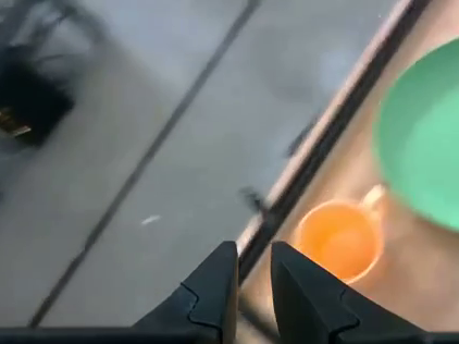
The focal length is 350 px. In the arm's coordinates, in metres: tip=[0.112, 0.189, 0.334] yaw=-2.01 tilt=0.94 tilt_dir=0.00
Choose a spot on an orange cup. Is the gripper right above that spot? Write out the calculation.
Orange cup: at (338, 240)
Where the gripper would land: (399, 341)
Gap right in the picture ≈ -0.043 m
Gap up in the picture ≈ 0.116 m
Picture right, in the arm's axes = (cos(yaw), sin(yaw)) = (cos(-2.01), sin(-2.01)) = (-0.425, -0.905)
Picture up, in the arm's axes = (-sin(yaw), cos(yaw)) = (0.905, -0.425)
Move = gap right · picture right + gap up · picture up = -0.043 · (-0.425, -0.905) + 0.116 · (0.905, -0.425) = (0.123, -0.010) m
New position = tip + move = (0.112, 0.189) + (0.123, -0.010) = (0.235, 0.179) m
Distance to move = √(0.123² + (-0.010)²) = 0.123 m
Lined up (within 0.02 m)? 0.123 ≥ 0.02, so no
